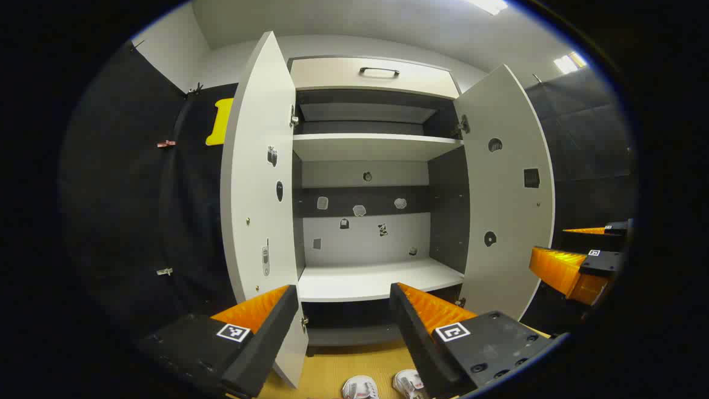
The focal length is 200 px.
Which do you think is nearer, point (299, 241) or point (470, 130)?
point (470, 130)

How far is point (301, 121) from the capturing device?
24.08 inches

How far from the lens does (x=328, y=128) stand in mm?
721

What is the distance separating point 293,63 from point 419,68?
0.422 metres

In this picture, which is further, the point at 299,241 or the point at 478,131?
the point at 299,241

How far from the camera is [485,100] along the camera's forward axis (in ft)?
1.171

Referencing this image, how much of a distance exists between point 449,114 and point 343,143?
381mm

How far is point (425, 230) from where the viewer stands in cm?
75.3

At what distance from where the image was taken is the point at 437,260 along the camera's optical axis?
0.668 m

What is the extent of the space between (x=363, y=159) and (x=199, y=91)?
3.668 feet

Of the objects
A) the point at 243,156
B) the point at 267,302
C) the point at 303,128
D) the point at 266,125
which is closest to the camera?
the point at 267,302

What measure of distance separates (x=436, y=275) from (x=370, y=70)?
29.31 inches

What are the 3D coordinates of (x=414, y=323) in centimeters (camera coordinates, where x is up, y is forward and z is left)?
(-8.0, 8.5, -3.6)

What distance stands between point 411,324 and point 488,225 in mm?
432

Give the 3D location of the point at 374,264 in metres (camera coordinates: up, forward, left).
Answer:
(-0.284, 0.705, -0.078)

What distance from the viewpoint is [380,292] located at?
1.478 ft

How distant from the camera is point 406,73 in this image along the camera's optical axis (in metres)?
0.482

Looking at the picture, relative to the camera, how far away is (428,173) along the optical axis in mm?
749

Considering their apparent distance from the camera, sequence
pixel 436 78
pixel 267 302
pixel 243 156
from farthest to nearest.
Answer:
pixel 436 78, pixel 243 156, pixel 267 302

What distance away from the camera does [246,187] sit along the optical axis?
216mm

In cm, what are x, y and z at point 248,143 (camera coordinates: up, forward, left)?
(8.2, 21.4, 13.7)

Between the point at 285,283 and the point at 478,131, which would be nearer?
the point at 285,283

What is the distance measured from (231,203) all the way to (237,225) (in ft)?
0.101
